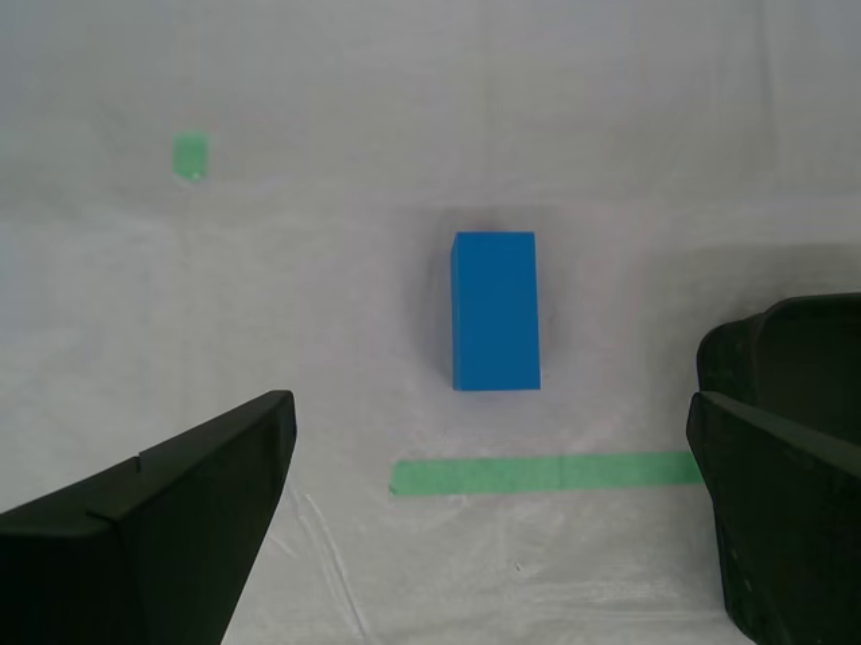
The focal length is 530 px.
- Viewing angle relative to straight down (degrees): 7
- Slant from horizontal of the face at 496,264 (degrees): 1
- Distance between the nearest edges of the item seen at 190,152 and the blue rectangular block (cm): 14.6
